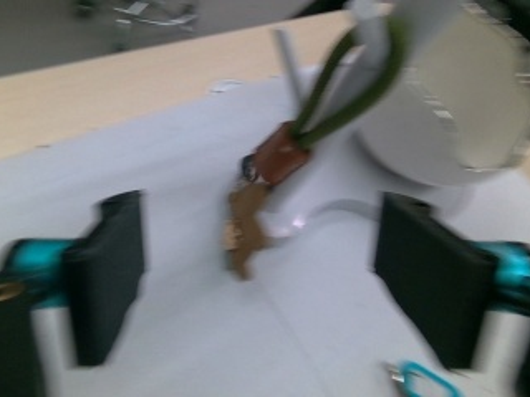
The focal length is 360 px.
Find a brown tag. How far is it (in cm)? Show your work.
Location: (280, 156)
Edges: (267, 139), (292, 171)
Apparent size = sqrt((292 - 267)**2 + (171 - 139)**2) = 41 px
True size ~ 2.0 cm
Distance = focal length * true size / apparent size = 360 * 2.0 / 41 = 17.6 cm
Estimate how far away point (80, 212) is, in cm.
21.3
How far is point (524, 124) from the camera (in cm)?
25.9
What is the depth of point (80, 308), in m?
0.072
